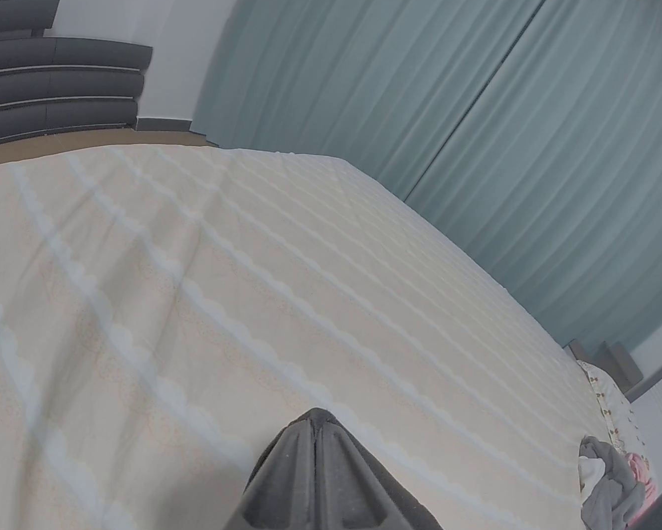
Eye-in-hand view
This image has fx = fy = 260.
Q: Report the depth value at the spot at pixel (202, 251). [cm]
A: around 24.9 cm
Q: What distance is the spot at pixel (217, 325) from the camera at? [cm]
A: around 19.3 cm
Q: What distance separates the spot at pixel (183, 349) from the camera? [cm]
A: around 16.2 cm
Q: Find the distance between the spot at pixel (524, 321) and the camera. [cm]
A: around 78.5 cm
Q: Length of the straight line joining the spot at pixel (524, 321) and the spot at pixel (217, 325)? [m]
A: around 0.991 m
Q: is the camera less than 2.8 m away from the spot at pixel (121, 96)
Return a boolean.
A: true
